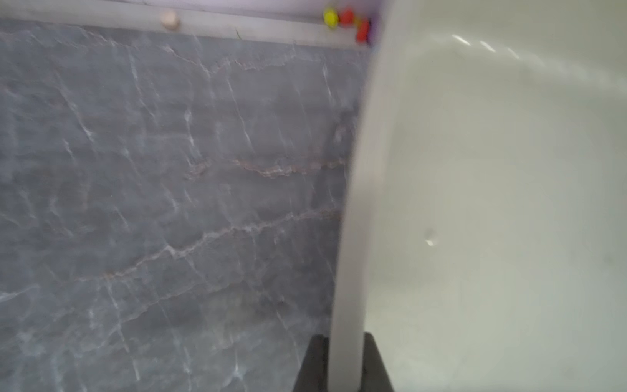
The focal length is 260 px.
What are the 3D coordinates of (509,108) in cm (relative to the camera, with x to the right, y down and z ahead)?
(9.7, -4.0, 12.0)

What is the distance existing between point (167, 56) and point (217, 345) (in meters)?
0.141

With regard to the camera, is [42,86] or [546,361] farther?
[42,86]

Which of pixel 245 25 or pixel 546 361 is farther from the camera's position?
pixel 245 25

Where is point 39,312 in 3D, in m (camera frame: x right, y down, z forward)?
(-0.116, 0.047, 0.119)

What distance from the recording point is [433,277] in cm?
11.8

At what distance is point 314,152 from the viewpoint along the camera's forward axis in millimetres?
145

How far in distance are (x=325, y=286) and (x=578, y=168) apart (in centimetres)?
14.0

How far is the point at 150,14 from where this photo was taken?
0.492ft

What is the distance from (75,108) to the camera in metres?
0.135

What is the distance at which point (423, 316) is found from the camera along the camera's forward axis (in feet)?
0.382

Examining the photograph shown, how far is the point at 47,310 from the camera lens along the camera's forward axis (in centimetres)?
12.0

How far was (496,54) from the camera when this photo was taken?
4.77 inches

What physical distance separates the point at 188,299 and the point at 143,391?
0.039m

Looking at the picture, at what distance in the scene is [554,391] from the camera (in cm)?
11.3

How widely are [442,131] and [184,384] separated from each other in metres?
0.163

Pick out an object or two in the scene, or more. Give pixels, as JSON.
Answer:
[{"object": "storage box", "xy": [357, 214]}]
